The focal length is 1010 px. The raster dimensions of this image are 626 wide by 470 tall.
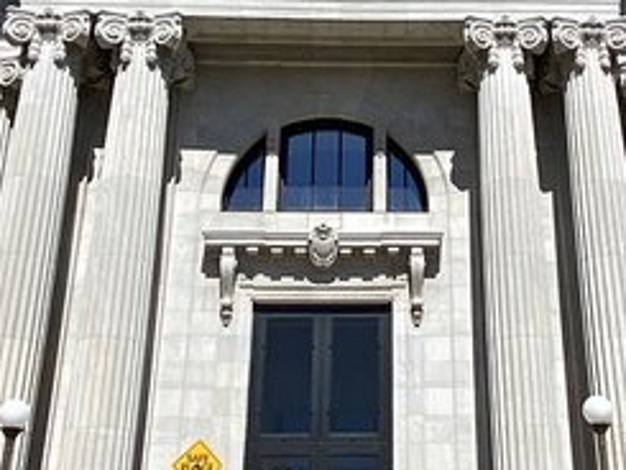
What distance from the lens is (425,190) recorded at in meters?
18.1

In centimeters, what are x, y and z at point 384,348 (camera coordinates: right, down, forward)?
(121, 191, 1701)

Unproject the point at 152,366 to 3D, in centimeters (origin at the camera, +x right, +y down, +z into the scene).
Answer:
(-264, 215, 1661)

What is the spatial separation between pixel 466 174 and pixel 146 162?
5717 millimetres

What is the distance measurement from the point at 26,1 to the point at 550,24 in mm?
8864

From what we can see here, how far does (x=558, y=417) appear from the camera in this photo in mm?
14758

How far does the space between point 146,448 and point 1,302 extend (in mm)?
3231

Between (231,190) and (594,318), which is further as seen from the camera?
(231,190)

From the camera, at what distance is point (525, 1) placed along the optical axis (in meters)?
17.1

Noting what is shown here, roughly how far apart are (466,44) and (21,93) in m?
7.53

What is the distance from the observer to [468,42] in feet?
55.5

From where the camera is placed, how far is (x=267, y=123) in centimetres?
1837

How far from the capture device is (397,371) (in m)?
16.6

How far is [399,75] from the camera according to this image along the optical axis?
735 inches

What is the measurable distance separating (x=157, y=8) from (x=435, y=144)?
18.0 ft

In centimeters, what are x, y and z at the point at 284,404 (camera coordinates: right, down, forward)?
(-46, 278, 1659)

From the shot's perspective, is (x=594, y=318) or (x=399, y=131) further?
(x=399, y=131)

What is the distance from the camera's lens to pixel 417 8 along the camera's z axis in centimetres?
1715

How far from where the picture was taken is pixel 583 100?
1661 centimetres

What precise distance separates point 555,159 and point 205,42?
6.59 m
